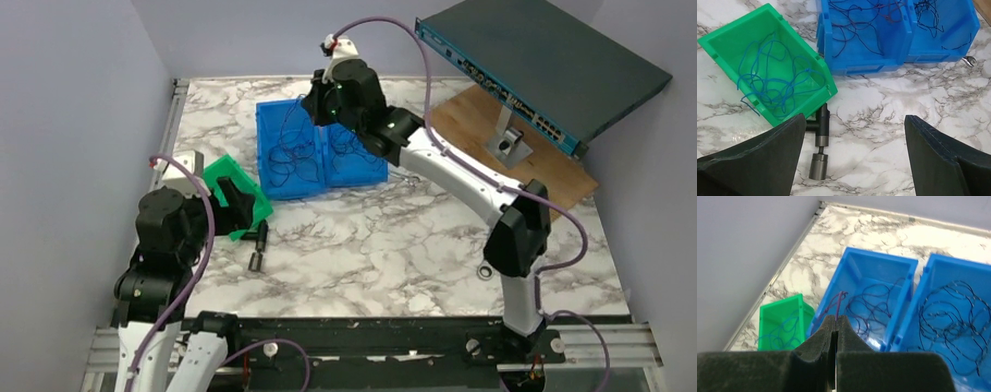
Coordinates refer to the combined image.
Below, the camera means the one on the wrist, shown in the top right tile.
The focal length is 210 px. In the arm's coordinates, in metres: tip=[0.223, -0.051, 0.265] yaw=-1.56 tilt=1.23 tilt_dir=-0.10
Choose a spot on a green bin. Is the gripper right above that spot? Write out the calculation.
Green bin: pixel (722, 41)
Going straight down, the gripper lands at: (822, 149)
Error right in the image ≈ -0.164 m
Error up in the image ≈ 0.148 m
Image right, in the arm's axes = (cos(yaw), sin(yaw)) = (cos(-1.56), sin(-1.56)) = (0.011, -1.000)
Image up, in the arm's axes = (-sin(yaw), cos(yaw)) = (1.000, 0.011)
Move = error right × image right + error up × image up = -0.164 × (0.011, -1.000) + 0.148 × (1.000, 0.011) = (0.146, 0.166) m
Target = tip + move = (0.223, -0.051) + (0.146, 0.166) = (0.369, 0.115) m
Length of the move = √(0.146² + 0.166²) = 0.221 m
Lined up (within 0.02 m)? 0.221 ≥ 0.02, so no
